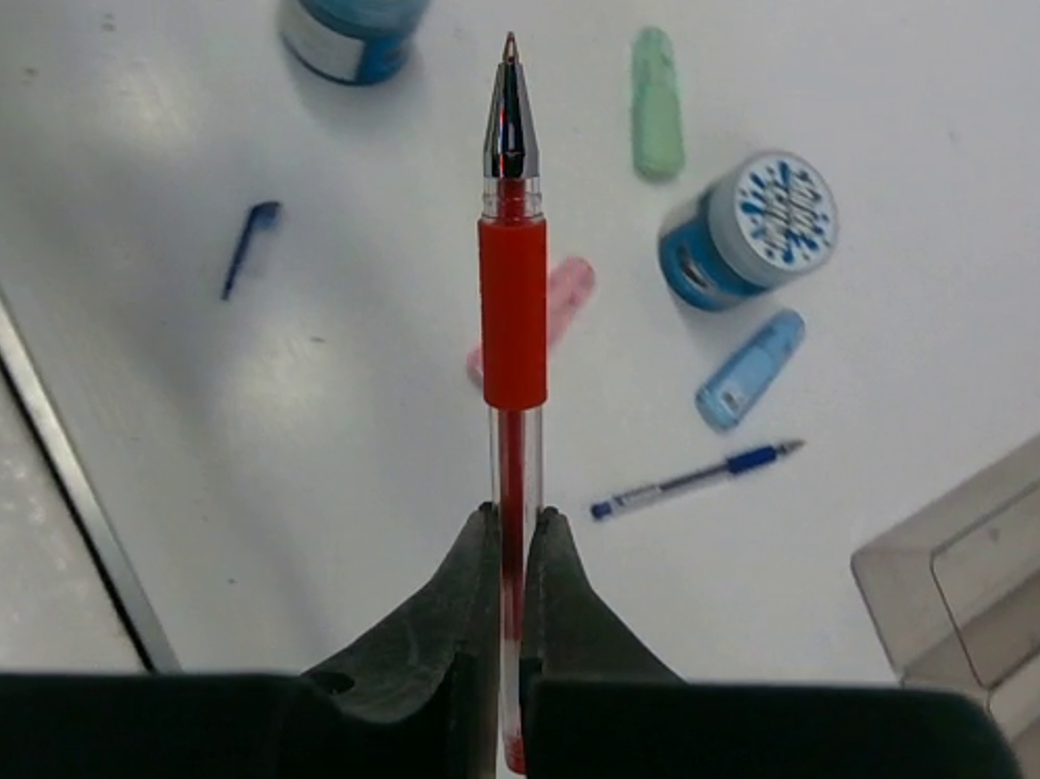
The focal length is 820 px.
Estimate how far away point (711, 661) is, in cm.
42.9
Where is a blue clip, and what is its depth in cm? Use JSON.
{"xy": [749, 365], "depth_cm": 44.3}
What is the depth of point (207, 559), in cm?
34.5
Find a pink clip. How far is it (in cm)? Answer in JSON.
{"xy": [565, 296], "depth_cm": 41.1}
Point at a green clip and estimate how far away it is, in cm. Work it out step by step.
Location: (655, 105)
Opposite edges: (658, 30), (658, 182)
Size in pixels = 182 − 30 = 152 px
True size ≈ 8.6 cm
Distance from the camera = focal length × true size / size in pixels = 820 × 8.6 / 152 = 46.4 cm
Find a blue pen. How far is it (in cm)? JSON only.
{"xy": [697, 482], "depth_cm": 43.7}
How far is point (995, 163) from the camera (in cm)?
55.2
